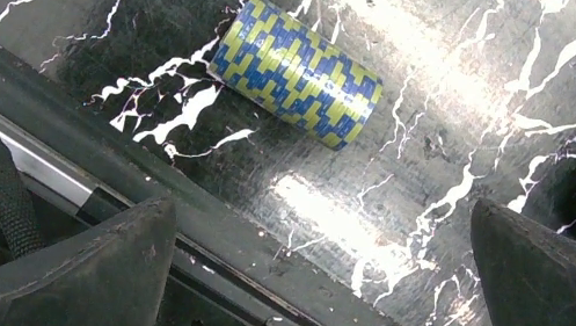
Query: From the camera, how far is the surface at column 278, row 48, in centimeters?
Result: About 19.7 cm from the camera.
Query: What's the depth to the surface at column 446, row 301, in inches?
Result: It's 10.8 in away.
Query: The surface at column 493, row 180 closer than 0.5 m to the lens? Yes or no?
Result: yes
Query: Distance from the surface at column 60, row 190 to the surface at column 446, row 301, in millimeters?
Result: About 209 mm.
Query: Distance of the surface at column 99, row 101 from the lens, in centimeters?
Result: It's roughly 23.7 cm from the lens.
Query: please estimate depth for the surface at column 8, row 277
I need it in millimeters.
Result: The surface at column 8, row 277 sits about 90 mm away.
